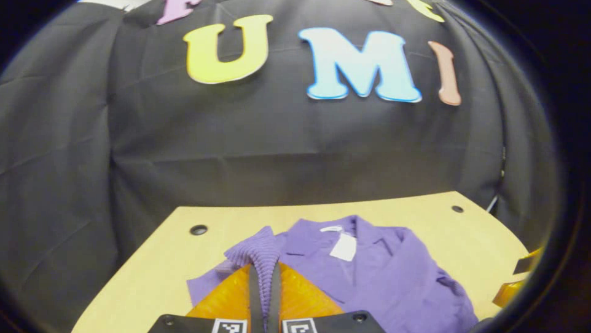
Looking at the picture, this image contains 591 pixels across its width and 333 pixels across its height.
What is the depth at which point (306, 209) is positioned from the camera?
626 mm

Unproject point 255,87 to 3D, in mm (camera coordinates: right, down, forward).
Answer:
(-126, -312, 623)

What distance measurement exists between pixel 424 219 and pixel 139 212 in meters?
1.25

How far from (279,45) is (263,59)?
3.43 inches

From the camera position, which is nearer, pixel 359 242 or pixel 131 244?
pixel 359 242

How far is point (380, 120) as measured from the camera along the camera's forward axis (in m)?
0.63

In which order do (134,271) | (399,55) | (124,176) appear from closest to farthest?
(134,271)
(399,55)
(124,176)

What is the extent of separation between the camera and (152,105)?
0.64 m

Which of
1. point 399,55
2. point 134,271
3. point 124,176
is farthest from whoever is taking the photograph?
point 124,176

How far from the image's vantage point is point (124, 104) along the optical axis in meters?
0.62

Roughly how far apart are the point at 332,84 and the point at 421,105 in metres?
0.36

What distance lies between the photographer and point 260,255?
133 millimetres

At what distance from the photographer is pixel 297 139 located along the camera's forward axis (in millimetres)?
657

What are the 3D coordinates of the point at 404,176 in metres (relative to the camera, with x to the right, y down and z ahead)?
(0.430, 0.034, 0.687)

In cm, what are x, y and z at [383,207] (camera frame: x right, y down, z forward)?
(30.7, 15.2, 62.1)

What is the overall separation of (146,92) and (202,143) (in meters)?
0.41

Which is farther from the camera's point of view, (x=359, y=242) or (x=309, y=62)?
(x=309, y=62)

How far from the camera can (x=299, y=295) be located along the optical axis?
0.09m

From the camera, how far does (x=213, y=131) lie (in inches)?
25.92

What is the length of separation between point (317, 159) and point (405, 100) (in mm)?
420

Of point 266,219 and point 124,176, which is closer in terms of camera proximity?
point 266,219

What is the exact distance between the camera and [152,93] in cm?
62.5

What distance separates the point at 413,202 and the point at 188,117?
0.93m
